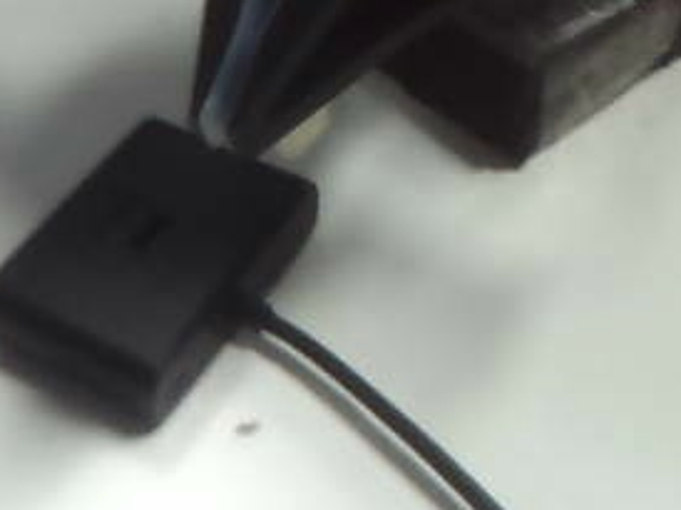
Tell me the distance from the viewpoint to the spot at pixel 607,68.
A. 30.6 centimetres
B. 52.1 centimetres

A

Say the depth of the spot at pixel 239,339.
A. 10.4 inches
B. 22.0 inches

A

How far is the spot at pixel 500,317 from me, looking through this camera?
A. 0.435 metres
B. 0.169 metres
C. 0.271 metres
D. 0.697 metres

C

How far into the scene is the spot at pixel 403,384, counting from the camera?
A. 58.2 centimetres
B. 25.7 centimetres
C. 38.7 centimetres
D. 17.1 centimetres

B

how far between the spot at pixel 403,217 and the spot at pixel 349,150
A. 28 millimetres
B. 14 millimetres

A

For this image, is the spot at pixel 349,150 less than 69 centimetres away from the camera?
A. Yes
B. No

A

